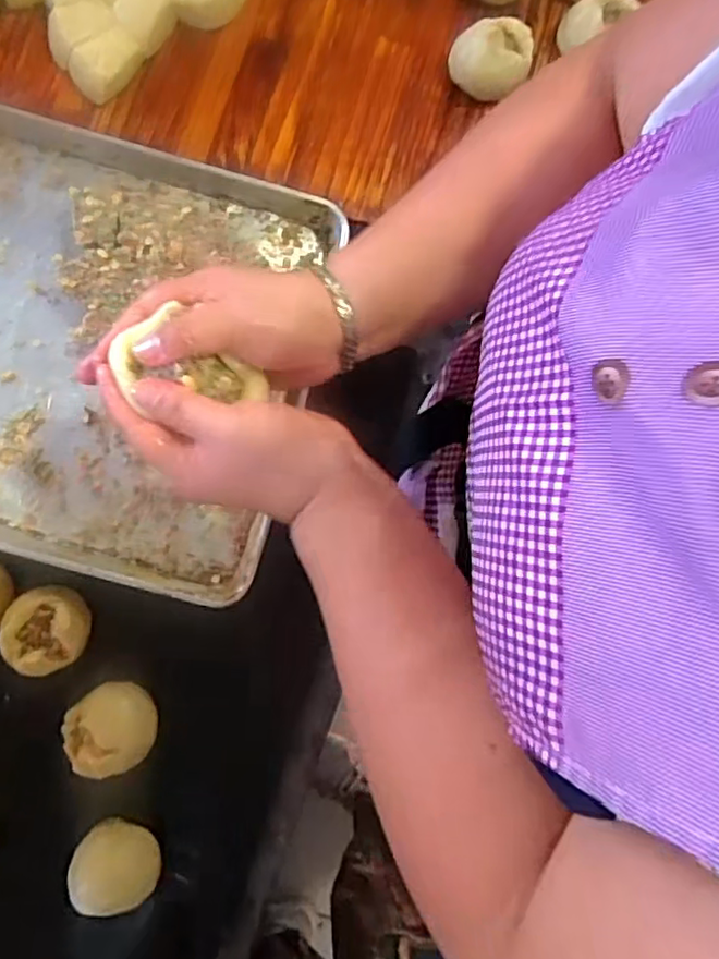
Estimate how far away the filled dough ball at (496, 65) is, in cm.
68.6
